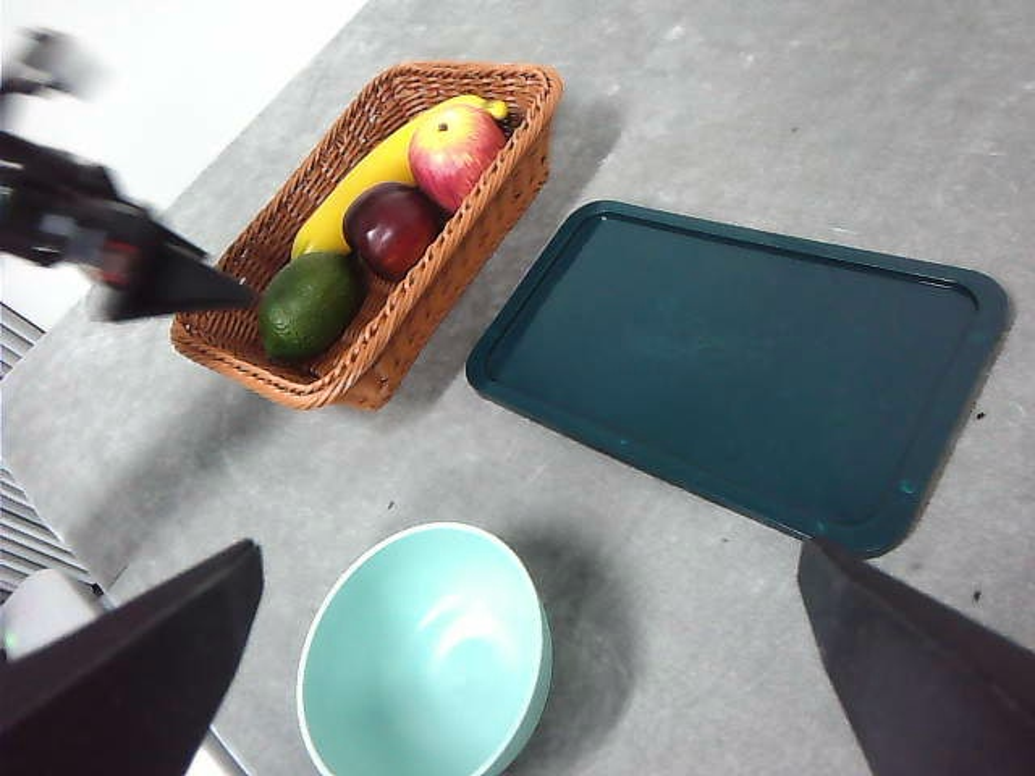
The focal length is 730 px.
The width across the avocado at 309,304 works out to 7cm.
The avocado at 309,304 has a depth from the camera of 50cm.
